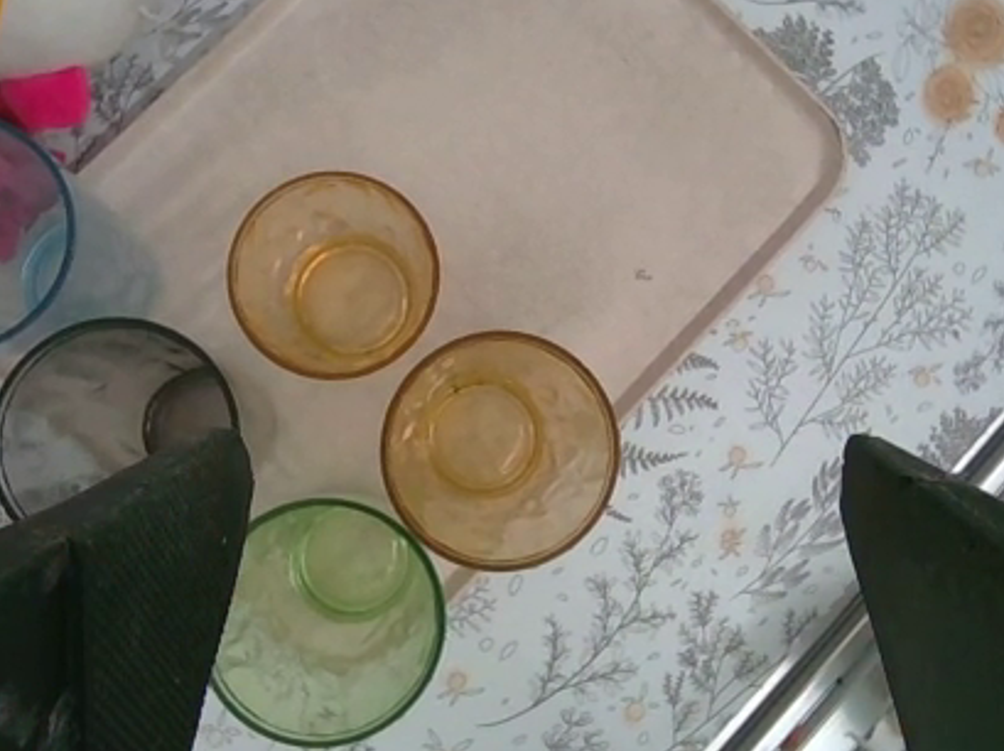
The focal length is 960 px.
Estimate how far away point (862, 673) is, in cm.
48.6
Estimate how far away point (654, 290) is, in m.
0.486
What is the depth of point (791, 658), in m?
0.483
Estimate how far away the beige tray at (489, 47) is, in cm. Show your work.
Physical size ≈ 27.0 cm
Edge pixels: (256, 8), (631, 406)
Size in pixels = √((631 − 256)² + (406 − 8)²) = 547 px
Distance from the camera = focal length × physical size / size in pixels = 960 × 27.0 / 547 = 47.4 cm
